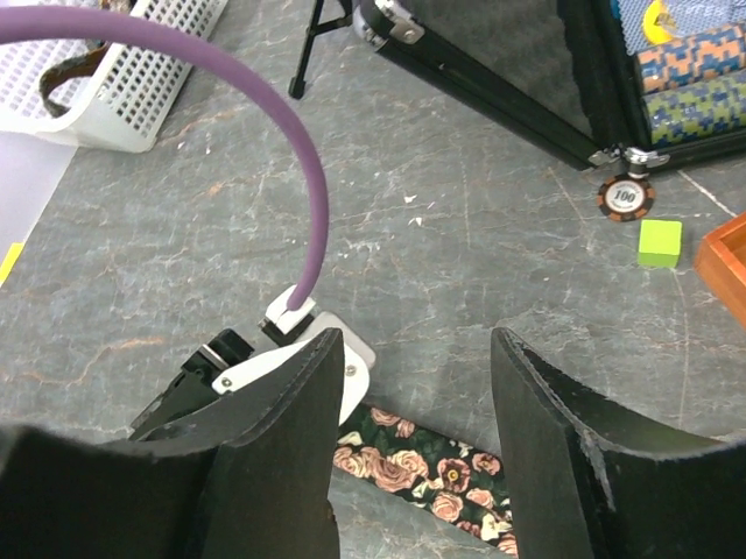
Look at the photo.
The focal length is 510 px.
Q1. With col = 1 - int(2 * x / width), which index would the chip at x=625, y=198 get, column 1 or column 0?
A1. Column 0

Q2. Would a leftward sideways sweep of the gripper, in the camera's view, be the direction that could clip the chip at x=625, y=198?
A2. No

